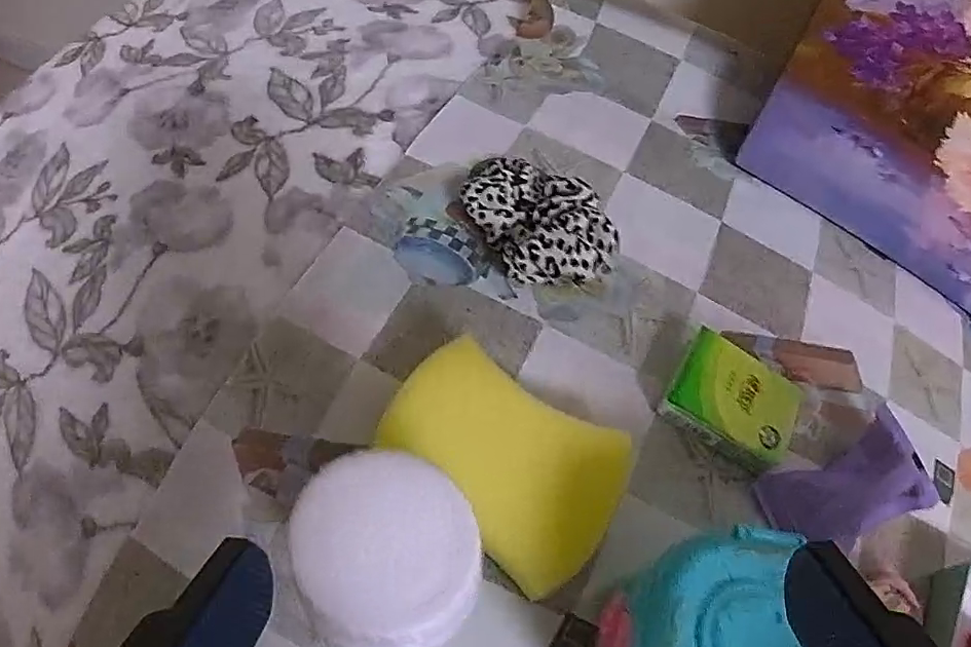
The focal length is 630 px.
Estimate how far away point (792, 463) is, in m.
0.303
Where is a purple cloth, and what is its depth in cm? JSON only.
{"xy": [878, 480], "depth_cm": 26.9}
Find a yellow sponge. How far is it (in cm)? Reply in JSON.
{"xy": [540, 476], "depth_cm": 24.6}
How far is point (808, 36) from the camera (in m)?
0.319
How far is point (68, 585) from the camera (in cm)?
21.0
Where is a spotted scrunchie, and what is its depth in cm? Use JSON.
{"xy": [547, 225], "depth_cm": 29.6}
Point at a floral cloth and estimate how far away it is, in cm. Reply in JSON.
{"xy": [27, 359], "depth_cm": 24.7}
